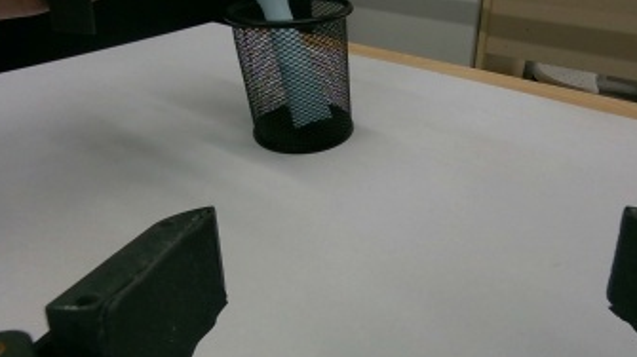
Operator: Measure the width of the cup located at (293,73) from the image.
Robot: 7.7 cm
